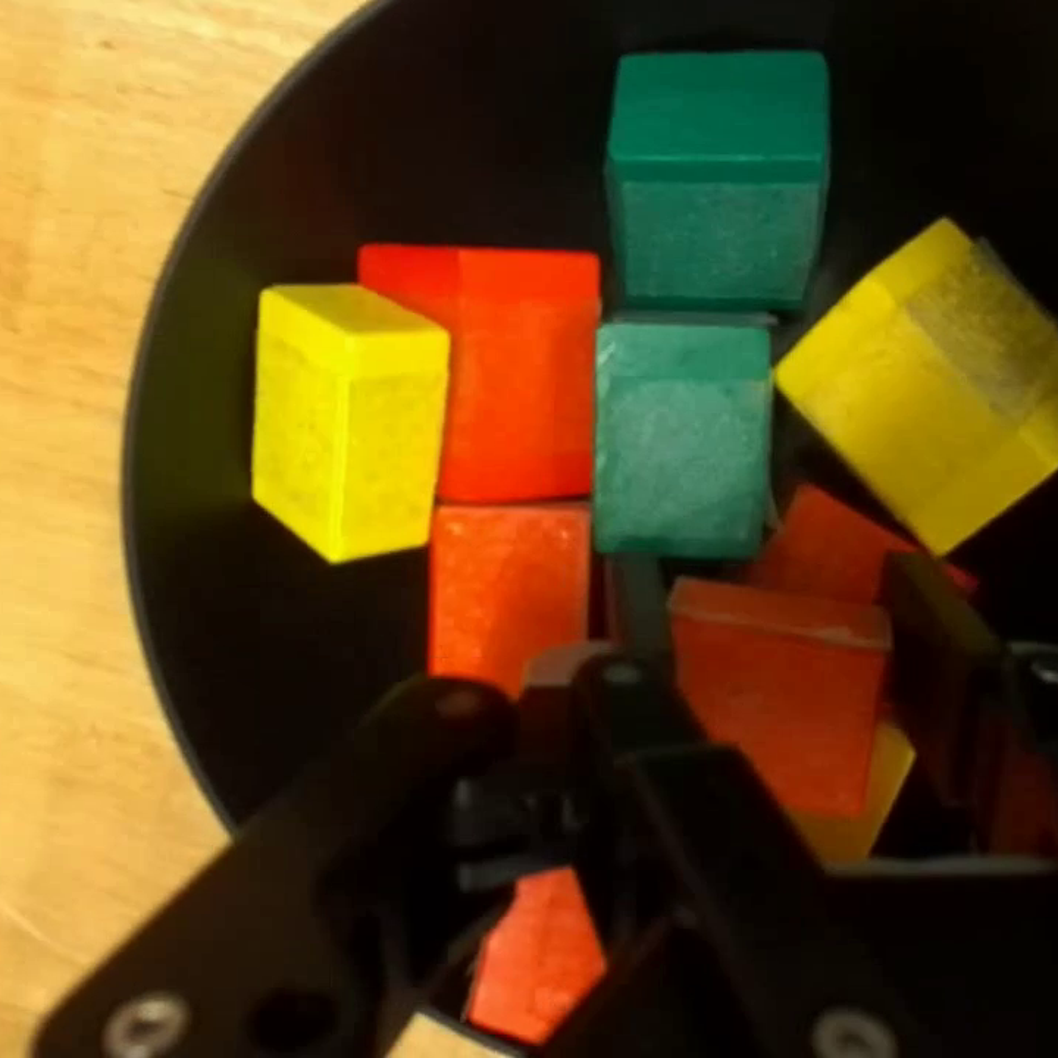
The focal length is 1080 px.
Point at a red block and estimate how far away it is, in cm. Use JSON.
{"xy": [513, 299], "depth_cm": 17.4}
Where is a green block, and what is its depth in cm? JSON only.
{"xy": [716, 171], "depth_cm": 16.6}
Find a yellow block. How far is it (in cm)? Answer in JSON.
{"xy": [938, 376], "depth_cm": 16.7}
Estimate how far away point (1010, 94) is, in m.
0.158
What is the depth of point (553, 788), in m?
0.117
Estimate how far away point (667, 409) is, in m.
0.172
